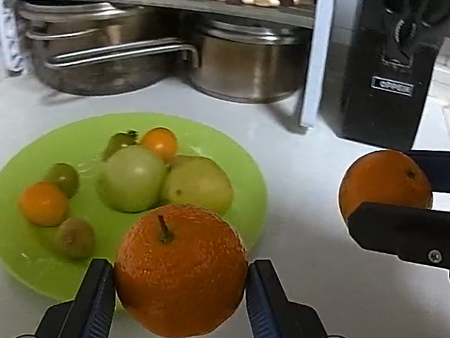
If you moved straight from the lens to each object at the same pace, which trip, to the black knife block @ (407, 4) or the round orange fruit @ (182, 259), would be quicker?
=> the round orange fruit
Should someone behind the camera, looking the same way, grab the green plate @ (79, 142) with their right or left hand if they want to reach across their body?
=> right
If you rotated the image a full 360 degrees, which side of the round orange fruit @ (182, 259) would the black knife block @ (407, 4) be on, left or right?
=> right
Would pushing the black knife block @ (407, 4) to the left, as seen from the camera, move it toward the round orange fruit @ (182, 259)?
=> yes
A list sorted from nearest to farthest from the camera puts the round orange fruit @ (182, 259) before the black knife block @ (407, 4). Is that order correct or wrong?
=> correct
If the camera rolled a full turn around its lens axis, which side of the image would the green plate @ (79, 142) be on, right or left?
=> left
